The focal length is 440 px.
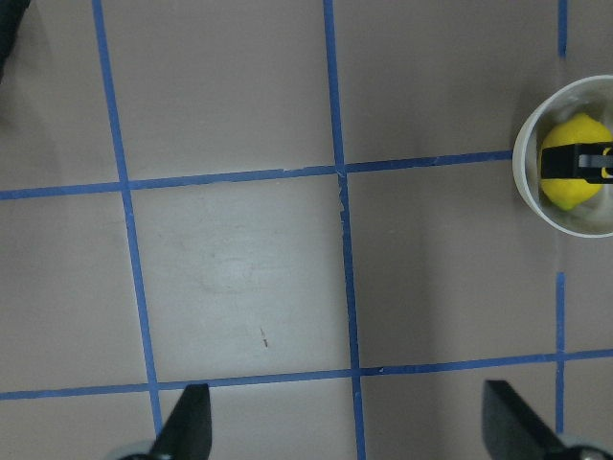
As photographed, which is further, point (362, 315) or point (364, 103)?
point (362, 315)

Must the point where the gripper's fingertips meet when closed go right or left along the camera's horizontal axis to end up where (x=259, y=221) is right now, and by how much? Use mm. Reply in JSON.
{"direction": "left", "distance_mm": 68}

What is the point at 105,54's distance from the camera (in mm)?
470

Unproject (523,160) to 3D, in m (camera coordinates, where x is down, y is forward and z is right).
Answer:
(-0.067, 0.416, 0.201)

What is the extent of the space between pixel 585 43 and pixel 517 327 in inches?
12.51

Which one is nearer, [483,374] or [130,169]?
[130,169]

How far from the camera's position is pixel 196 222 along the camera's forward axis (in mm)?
497

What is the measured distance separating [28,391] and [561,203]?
63.8 cm

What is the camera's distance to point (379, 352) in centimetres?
52.1

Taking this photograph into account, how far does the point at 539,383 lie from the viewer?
0.526 meters

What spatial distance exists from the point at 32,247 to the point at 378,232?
1.289 ft

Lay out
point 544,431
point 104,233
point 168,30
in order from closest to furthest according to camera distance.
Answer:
point 544,431, point 168,30, point 104,233

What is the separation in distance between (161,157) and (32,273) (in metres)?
0.203

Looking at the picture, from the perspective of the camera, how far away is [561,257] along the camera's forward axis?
50.3cm

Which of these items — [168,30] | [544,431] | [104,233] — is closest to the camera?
[544,431]

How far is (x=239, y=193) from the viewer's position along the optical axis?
1.613ft

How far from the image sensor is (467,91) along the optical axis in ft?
1.557

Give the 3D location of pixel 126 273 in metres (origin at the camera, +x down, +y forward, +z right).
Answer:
(0.048, 0.507, -0.208)

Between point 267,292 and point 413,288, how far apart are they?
6.57 inches

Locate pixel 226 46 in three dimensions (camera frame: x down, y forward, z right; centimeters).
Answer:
(-19.5, 46.8, -8.7)

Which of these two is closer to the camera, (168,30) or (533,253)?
(168,30)

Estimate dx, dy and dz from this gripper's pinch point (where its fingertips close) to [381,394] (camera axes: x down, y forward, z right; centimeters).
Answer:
(13.6, 36.9, 7.4)

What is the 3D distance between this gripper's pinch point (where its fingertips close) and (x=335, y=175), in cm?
35.0

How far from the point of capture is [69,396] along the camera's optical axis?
20.90 inches

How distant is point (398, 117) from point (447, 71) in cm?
6.9

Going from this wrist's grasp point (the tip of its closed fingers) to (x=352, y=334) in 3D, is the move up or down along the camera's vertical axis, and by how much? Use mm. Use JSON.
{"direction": "down", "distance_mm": 63}

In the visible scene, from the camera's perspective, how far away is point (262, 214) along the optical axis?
496 mm
